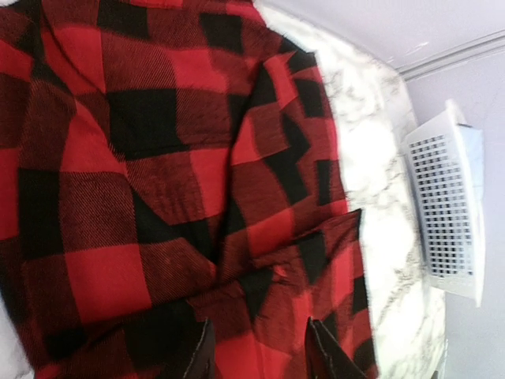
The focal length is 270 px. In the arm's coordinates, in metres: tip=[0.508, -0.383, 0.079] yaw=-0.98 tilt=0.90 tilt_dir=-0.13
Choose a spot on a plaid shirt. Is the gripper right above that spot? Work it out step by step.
Plaid shirt: at (172, 197)
Spot straight below the gripper: (211, 315)
Error right in the image: about -0.015 m
Error up in the image: about 0.061 m
Image right, in the arm's axes = (cos(yaw), sin(yaw)) = (cos(-0.98), sin(-0.98)) = (0.557, -0.830)
Image up, in the arm's axes = (-sin(yaw), cos(yaw)) = (0.830, 0.557)
Move = error right * image right + error up * image up = -0.015 * (0.557, -0.830) + 0.061 * (0.830, 0.557) = (0.042, 0.046) m
New position = tip + move = (0.508, -0.383) + (0.042, 0.046) = (0.550, -0.337) m
Length of the move = sqrt(0.042^2 + 0.046^2) = 0.062 m
Lined up (within 0.02 m)? 0.062 >= 0.02, so no
